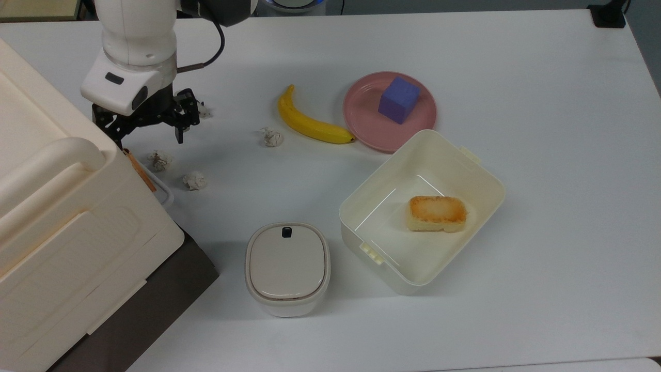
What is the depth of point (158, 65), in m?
0.56
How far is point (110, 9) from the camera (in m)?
0.49
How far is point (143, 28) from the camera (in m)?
0.51
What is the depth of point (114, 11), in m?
0.49
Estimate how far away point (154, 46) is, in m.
0.54
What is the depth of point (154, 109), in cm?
63.5
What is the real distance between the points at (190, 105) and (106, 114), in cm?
11.6
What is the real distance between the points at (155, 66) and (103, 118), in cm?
14.0
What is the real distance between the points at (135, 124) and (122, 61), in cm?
14.7
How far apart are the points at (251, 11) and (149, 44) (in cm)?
13.7
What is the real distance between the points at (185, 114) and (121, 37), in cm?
22.7
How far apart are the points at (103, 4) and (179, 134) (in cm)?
28.4
